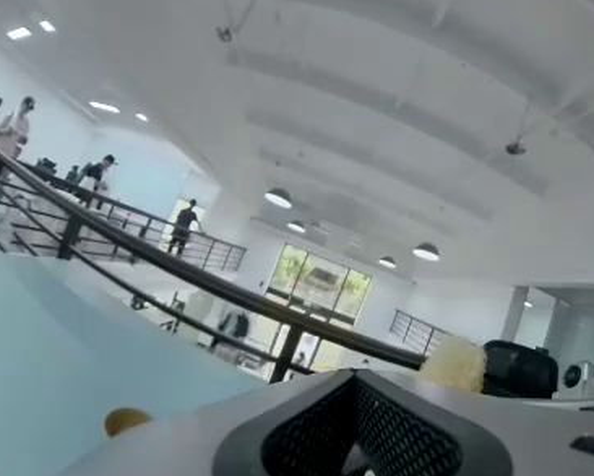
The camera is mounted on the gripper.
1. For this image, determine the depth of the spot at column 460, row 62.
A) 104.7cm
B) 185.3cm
B)
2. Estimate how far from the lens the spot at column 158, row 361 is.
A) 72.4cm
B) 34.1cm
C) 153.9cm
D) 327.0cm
A)
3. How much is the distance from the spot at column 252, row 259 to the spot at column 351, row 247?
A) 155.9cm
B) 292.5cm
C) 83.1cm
B)
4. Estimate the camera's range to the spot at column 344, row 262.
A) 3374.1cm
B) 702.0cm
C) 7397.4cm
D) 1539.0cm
B)
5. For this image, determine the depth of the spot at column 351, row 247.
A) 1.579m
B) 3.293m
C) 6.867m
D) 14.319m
C)
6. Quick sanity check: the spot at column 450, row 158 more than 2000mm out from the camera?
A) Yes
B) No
A)
